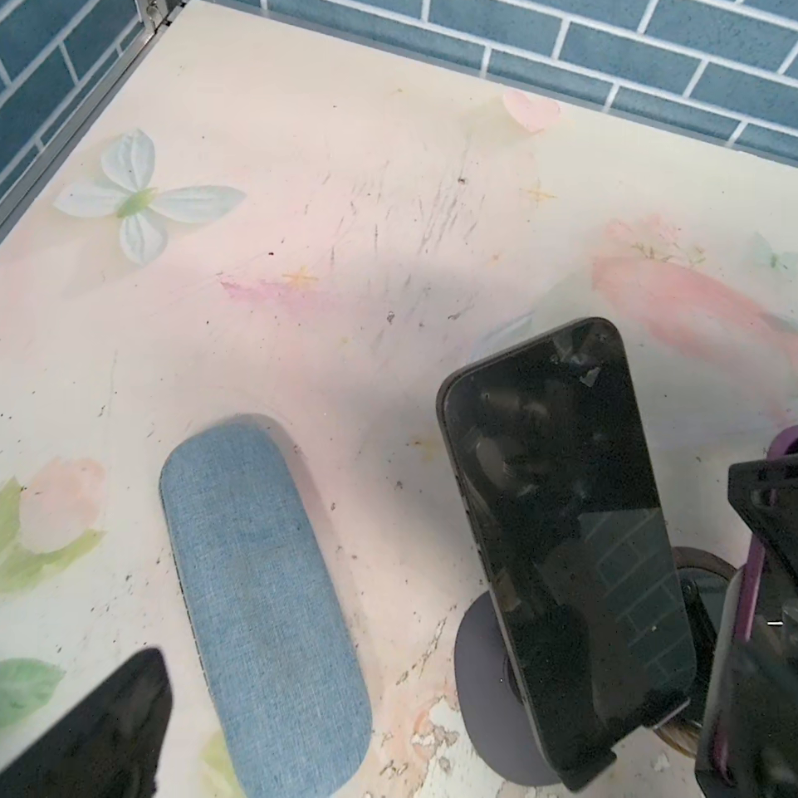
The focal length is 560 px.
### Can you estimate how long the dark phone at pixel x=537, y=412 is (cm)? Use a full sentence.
The physical length of the dark phone at pixel x=537, y=412 comes to roughly 14.3 centimetres.

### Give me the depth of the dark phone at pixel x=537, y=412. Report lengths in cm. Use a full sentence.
The scene depth at the dark phone at pixel x=537, y=412 is 18.8 centimetres.

